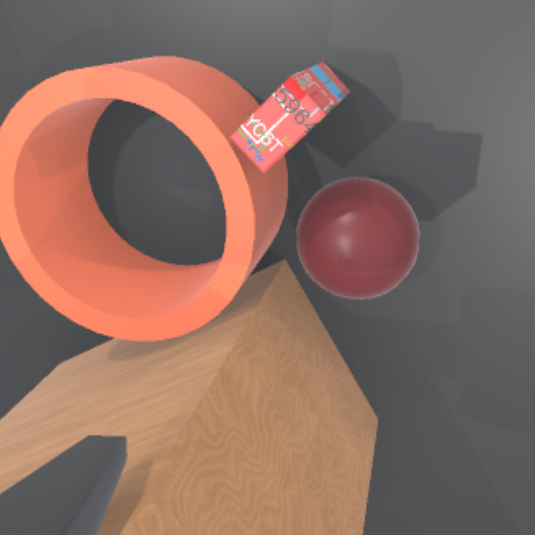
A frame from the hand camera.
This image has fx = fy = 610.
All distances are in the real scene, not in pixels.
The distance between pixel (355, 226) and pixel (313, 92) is 2 in.
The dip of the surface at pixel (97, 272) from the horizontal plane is 90 degrees.
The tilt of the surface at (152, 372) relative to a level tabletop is 90 degrees.
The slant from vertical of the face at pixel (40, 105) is 89 degrees.
